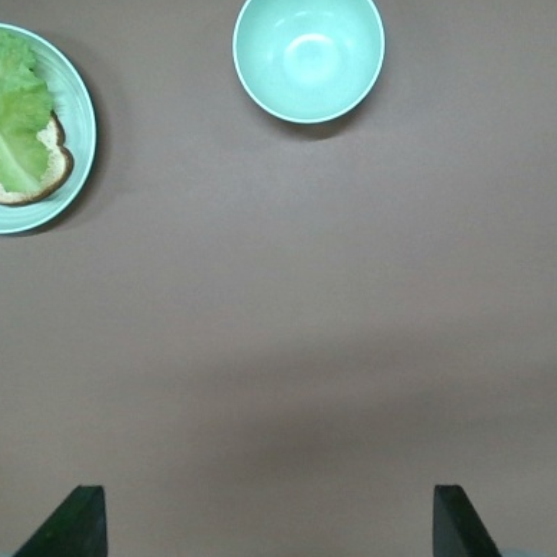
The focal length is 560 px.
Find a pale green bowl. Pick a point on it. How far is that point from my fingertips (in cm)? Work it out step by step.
Where the fingertips would meet: at (271, 498), depth ≈ 16.4 cm
Pale green bowl: at (309, 30), depth ≈ 52.1 cm
Ahead = object depth - fingertip depth = 52.1 - 16.4 = 35.7 cm
Right of the fingertips ≈ 1.4 cm
Down from the fingertips ≈ -30.4 cm
Straight-line distance = √(ahead² + right² + down²) = √(35.7² + 1.4² + (-30.4)²) = 46.9 cm
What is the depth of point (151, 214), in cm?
55.8
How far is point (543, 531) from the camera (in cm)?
58.6
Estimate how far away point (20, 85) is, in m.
0.52
